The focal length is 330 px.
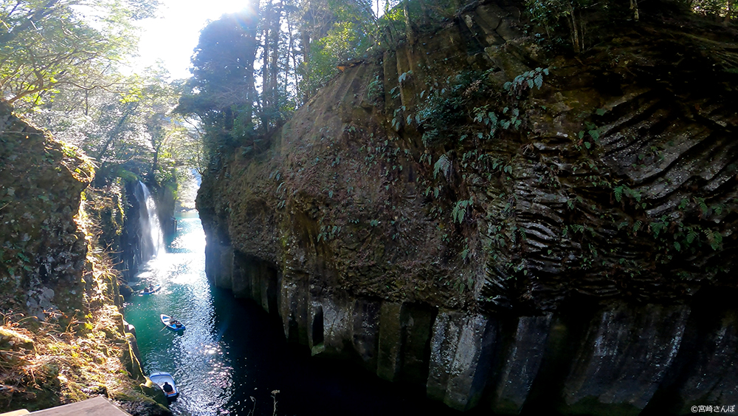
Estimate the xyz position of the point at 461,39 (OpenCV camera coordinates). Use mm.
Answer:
(3033, -5511, 10680)

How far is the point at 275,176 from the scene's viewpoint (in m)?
16.1

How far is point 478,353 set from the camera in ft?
28.9

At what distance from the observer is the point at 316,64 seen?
1616cm

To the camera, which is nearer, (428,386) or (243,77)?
(428,386)

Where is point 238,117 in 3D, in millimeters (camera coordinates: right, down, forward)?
(-7995, -5572, 20016)

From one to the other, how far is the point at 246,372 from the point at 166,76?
23950 mm

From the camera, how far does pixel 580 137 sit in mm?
7520

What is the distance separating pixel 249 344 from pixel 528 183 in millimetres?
13410

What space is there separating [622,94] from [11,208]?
14.6 meters

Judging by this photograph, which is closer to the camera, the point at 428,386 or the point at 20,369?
the point at 20,369

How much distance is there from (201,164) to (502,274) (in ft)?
84.2

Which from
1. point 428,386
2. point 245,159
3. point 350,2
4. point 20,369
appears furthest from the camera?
point 245,159

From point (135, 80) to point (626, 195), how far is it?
1963cm

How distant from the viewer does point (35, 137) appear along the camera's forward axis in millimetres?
8695

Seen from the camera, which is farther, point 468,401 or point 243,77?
point 243,77

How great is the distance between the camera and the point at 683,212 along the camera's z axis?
22.4ft

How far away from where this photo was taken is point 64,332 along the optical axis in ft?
24.7

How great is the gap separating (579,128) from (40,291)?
1326 cm

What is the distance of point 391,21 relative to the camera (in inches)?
473

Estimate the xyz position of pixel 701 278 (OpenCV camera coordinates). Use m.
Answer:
(7.01, 1.49, 6.88)

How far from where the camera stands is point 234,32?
2195cm

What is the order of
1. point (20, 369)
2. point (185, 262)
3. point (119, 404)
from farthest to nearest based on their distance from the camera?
point (185, 262)
point (119, 404)
point (20, 369)
